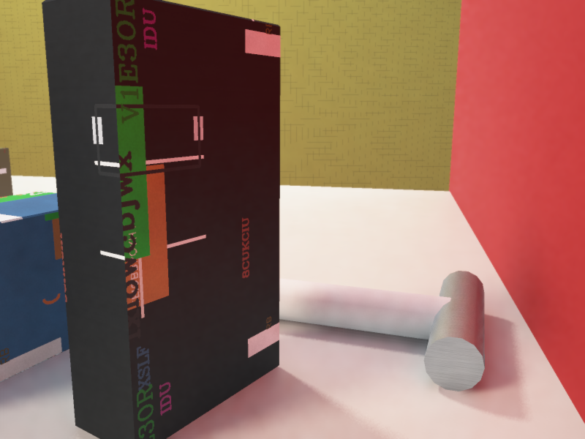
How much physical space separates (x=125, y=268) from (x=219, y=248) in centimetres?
4.8

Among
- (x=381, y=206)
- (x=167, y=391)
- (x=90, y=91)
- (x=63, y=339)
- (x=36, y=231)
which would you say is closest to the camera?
(x=90, y=91)

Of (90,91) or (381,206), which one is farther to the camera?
(381,206)

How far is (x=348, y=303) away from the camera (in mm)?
312

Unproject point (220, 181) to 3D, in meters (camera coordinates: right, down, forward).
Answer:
(-0.029, -0.016, 0.224)

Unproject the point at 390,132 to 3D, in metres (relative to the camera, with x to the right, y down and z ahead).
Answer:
(0.542, -0.481, 3.049)

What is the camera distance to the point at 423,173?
3.103 metres

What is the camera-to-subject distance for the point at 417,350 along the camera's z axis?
0.298 meters

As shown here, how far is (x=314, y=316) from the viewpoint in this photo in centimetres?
31.9

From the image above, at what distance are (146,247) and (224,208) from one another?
4.3 centimetres

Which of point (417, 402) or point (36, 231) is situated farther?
point (36, 231)

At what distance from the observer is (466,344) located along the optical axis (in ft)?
0.819

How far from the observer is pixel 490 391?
0.838ft

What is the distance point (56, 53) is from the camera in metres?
0.191

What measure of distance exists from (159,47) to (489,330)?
0.809 feet

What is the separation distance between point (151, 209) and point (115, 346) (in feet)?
0.170

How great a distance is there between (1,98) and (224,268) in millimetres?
3173

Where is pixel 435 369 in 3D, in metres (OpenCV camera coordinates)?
(0.067, 0.070, 0.257)

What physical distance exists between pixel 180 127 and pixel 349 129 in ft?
9.497

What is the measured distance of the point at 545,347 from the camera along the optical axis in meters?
0.292

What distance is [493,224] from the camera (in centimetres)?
46.3

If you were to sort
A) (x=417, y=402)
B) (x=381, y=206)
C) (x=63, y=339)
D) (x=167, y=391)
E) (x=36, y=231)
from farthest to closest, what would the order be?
1. (x=381, y=206)
2. (x=63, y=339)
3. (x=36, y=231)
4. (x=417, y=402)
5. (x=167, y=391)
